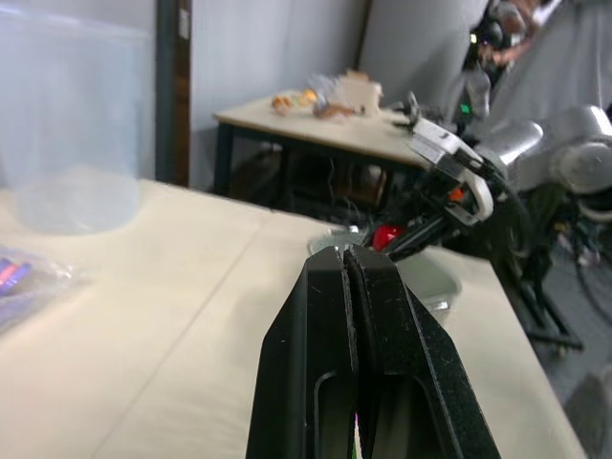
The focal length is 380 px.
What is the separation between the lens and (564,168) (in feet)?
1.135

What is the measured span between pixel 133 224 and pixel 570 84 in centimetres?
113.4

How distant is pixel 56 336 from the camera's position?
34.8 centimetres

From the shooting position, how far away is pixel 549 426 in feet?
1.165

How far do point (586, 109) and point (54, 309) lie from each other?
55.6 cm

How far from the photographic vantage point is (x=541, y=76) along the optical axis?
1.040 meters

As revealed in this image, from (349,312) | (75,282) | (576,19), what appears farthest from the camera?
(576,19)

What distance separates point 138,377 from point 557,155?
1.406 feet

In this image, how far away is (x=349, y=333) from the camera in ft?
0.206

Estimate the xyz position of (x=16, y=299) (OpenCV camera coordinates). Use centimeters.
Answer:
(-27.1, 6.4, 35.0)

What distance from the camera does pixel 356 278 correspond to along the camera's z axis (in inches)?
2.97

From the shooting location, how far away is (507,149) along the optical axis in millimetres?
355

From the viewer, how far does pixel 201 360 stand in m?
0.356

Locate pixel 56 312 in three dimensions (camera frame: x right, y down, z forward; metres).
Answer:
(-0.250, 0.081, 0.374)

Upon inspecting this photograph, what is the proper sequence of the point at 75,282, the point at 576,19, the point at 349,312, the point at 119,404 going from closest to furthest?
the point at 349,312
the point at 119,404
the point at 75,282
the point at 576,19

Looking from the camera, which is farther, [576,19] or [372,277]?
[576,19]

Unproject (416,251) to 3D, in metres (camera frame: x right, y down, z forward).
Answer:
(0.098, 0.019, 0.338)

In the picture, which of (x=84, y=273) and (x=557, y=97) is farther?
(x=557, y=97)

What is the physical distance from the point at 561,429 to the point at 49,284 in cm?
52.8

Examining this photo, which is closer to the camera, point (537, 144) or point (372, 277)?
point (372, 277)

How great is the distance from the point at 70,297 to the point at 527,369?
1.645 feet

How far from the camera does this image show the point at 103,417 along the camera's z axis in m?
0.287
